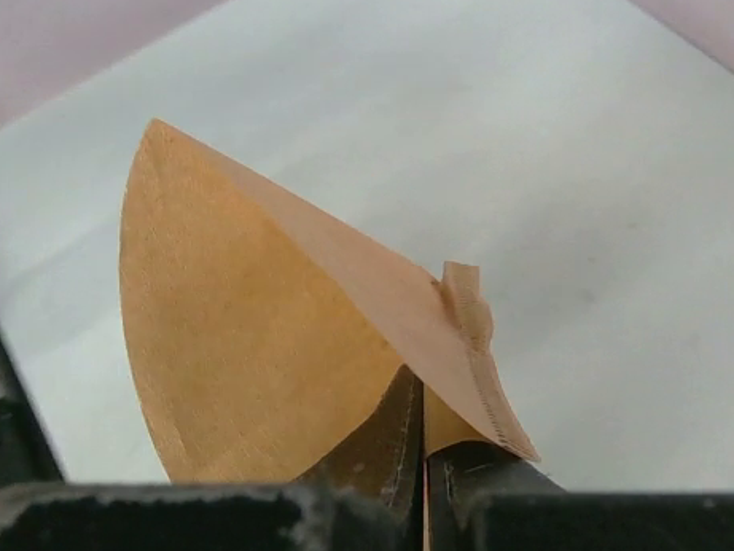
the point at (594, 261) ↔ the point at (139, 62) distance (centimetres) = 54.7
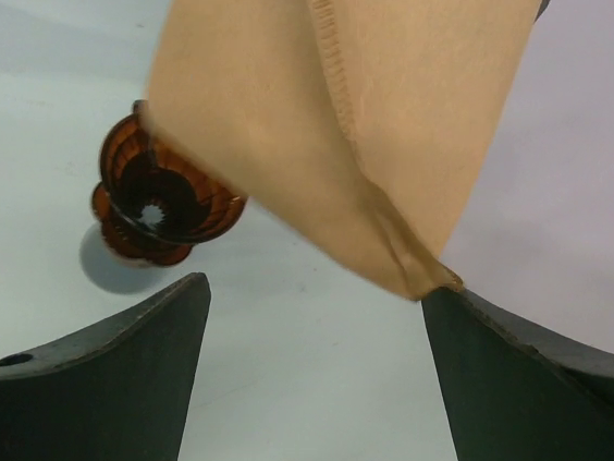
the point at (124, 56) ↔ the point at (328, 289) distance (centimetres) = 40.8
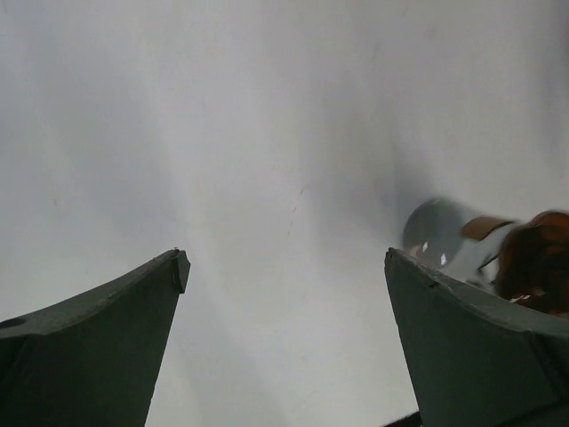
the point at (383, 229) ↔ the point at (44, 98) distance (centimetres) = 34.4
